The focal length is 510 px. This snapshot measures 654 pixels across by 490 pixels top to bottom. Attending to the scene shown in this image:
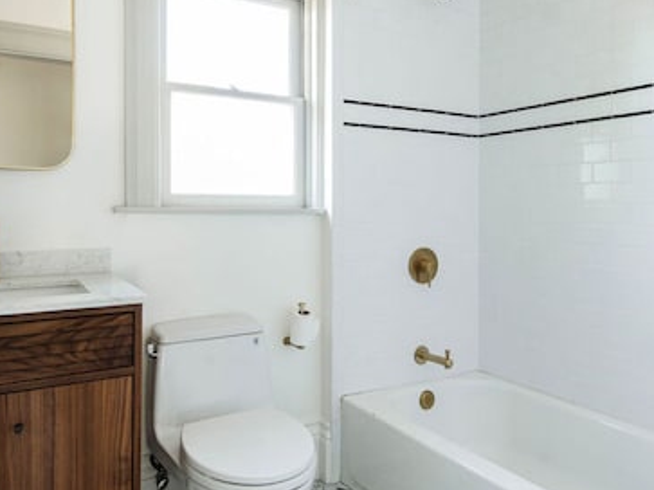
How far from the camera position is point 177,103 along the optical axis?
1970 mm

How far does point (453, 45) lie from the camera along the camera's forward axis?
252 centimetres

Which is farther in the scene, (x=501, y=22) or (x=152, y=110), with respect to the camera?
(x=501, y=22)

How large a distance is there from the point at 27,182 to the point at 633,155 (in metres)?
2.22

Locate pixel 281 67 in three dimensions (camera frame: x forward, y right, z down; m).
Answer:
(2.24, -0.20, -0.80)

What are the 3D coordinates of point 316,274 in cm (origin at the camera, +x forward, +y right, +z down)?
(228, -5, 12)

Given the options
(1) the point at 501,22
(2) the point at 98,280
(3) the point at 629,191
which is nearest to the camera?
(2) the point at 98,280

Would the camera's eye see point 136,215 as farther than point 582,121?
No

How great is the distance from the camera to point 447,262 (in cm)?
259

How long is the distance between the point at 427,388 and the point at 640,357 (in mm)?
856

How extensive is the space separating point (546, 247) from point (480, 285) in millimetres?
433

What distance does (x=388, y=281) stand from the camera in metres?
2.40

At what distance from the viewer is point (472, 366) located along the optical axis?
8.91ft

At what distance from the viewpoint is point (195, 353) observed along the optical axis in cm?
182

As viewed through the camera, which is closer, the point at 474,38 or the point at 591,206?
the point at 591,206

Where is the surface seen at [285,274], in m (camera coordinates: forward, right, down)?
(2.19, -0.18, 0.12)

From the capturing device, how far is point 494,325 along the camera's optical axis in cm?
264

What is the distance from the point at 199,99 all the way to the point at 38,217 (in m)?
0.75

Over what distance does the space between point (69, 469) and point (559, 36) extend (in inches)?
95.7

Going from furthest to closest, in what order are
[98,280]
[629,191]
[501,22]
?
1. [501,22]
2. [629,191]
3. [98,280]

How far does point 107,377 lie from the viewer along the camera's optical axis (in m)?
1.39

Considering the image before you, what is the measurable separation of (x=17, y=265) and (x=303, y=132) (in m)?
1.25

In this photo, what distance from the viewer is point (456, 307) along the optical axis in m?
2.64
